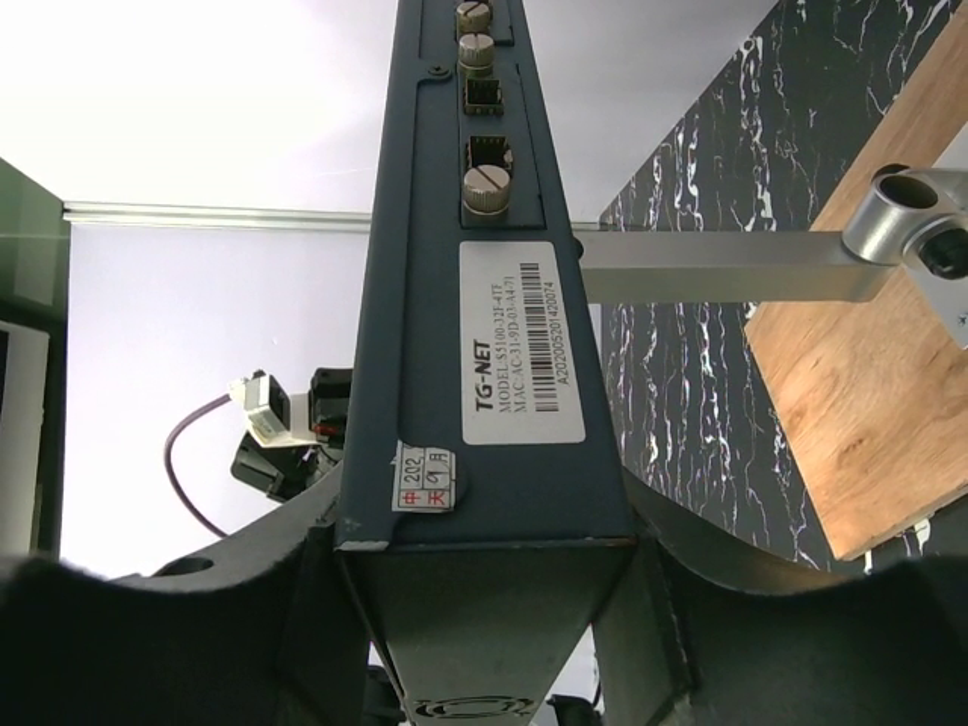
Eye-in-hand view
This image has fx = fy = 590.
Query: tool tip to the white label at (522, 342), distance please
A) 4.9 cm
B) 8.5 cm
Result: A
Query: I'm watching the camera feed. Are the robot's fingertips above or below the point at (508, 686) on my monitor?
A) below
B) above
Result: B
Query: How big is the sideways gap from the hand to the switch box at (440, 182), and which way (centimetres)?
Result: left 0.9 cm
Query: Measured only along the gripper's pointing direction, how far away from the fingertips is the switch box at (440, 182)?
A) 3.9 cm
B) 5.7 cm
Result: A
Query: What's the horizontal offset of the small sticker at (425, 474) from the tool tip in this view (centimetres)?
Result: left 0.8 cm
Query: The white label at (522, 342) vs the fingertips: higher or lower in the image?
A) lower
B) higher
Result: B
